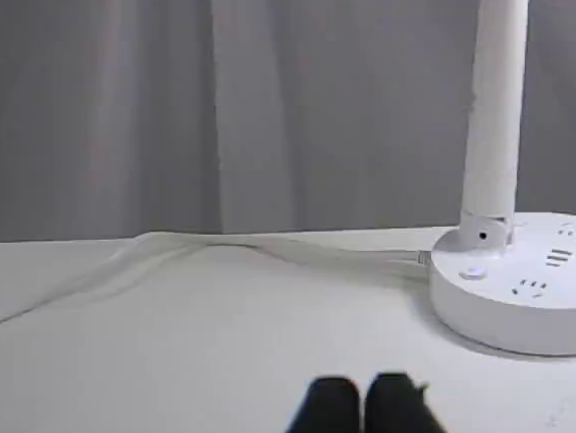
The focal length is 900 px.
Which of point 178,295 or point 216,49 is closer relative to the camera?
point 178,295

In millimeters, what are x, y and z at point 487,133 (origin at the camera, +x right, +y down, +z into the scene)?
(123, -51, 553)

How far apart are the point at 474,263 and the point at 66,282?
0.958 feet

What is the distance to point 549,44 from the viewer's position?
4.575 ft

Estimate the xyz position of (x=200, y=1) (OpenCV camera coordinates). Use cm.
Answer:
(-13.2, -32.6, 139.3)

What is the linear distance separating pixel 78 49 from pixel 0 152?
21.8cm

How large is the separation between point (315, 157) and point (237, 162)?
125 mm

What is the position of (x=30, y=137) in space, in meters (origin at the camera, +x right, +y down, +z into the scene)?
(-0.410, -0.126, 1.485)

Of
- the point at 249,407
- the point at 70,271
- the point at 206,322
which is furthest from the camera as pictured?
the point at 70,271

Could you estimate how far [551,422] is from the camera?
0.462 metres

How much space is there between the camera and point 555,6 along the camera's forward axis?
54.42 inches

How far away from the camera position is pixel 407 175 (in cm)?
144.1

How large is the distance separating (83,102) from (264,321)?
0.958m

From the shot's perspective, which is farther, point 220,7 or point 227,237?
point 220,7

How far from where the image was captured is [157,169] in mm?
1474

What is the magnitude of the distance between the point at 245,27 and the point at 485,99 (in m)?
0.896

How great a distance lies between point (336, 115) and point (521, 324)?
930mm

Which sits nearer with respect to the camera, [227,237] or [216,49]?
[227,237]

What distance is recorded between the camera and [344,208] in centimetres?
146.6

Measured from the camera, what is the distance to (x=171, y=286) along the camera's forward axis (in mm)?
643

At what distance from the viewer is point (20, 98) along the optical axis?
146.9cm

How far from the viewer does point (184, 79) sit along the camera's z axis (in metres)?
1.431

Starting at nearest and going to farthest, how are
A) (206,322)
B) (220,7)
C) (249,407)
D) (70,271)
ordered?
(249,407) < (206,322) < (70,271) < (220,7)
